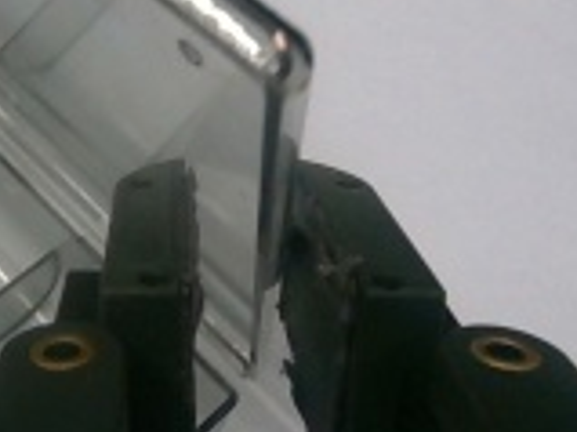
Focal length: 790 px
larger camera distance the surface at (375, 172) or the surface at (477, 19) ... the surface at (477, 19)
the surface at (353, 252) camera depth ... 8.6 cm
the surface at (466, 172) to the surface at (375, 172) dist ... 3.0 cm
the surface at (466, 172) observed depth ... 27.2 cm
